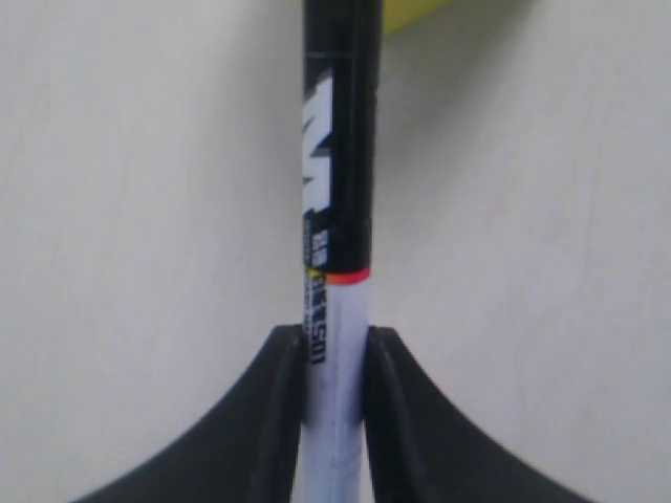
Is the marker at less than 0.05 metres from the camera? Not visible? Then just say "N/A".
No
